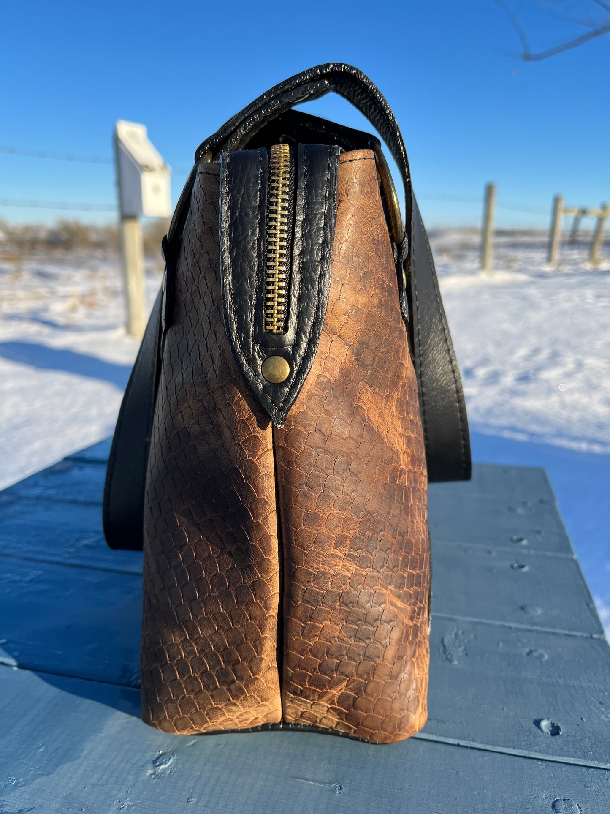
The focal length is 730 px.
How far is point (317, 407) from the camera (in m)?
0.296
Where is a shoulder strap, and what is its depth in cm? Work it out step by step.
Pixel: (419, 310)
Endpoints: (139, 548), (402, 141)
Size in pixels = sqrt((402 - 139)**2 + (548 - 141)**2) = 485 px
Real size ~ 26.4 cm
Distance from the camera = focal length * real size / size in pixels = 730 * 26.4 / 485 = 39.7 cm
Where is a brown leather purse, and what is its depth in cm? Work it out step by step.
Pixel: (289, 430)
Endpoints: (275, 723), (314, 68)
Size in pixels = sqrt((314 - 275)**2 + (723 - 68)**2) = 656 px
Real size ~ 27.7 cm
Distance from the camera = focal length * real size / size in pixels = 730 * 27.7 / 656 = 30.8 cm
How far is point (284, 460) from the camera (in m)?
0.295
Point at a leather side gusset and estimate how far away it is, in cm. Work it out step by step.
Pixel: (251, 268)
Endpoints: (273, 423), (300, 146)
Size in pixels = sqrt((300 - 273)**2 + (423 - 146)**2) = 278 px
Real size ~ 11.1 cm
Distance from the camera = focal length * real size / size in pixels = 730 * 11.1 / 278 = 29.1 cm
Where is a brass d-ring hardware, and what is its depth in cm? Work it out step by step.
Pixel: (389, 192)
Endpoints: (376, 141), (401, 243)
Size in pixels = sqrt((401 - 376)**2 + (243 - 141)**2) = 105 px
Real size ~ 4.7 cm
Distance from the camera = focal length * real size / size in pixels = 730 * 4.7 / 105 = 32.7 cm
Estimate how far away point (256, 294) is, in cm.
29.2
